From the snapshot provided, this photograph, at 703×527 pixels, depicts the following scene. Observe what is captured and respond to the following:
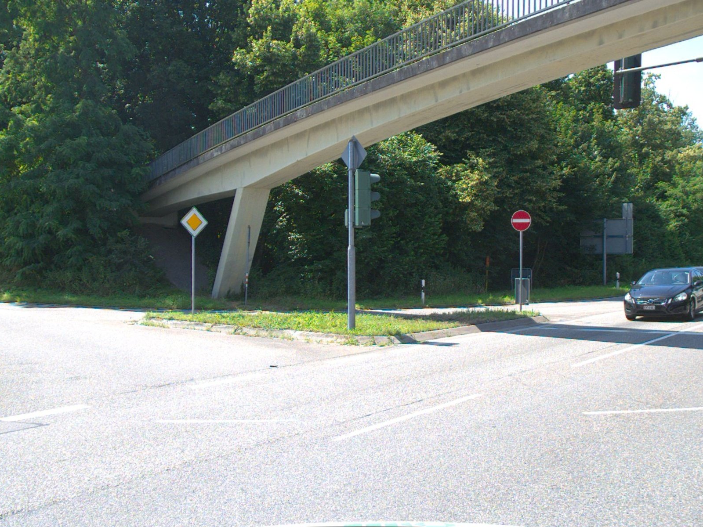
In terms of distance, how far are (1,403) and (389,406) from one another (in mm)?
4709

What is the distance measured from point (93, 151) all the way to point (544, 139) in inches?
924

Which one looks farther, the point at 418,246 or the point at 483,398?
the point at 418,246

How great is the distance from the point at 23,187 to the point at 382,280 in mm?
15560

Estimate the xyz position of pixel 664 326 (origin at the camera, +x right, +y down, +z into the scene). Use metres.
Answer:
(7.99, 1.52, 17.96)

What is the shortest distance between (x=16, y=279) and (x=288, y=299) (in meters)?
13.2

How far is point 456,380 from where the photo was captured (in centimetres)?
979

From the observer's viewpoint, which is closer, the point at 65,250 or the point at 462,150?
the point at 65,250

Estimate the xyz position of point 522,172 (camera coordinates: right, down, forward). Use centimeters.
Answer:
(876, -444, 3627)

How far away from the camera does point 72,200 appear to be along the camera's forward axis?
103ft

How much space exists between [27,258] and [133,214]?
6666 mm

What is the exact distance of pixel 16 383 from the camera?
992 centimetres

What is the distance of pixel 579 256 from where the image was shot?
46.0m

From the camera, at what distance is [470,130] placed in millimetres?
36371

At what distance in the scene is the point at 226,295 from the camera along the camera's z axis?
29459 mm

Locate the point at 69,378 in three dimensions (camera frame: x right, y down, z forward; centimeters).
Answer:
(-409, 159, 1035)

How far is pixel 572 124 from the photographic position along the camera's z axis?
5143 centimetres

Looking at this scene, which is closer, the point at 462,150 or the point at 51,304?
the point at 51,304

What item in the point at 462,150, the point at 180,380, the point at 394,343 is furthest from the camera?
the point at 462,150

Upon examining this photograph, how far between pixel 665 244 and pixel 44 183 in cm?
4769

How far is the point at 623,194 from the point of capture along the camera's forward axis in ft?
156

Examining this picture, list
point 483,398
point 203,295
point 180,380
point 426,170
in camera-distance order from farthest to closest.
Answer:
point 426,170, point 203,295, point 180,380, point 483,398

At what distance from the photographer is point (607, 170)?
154ft
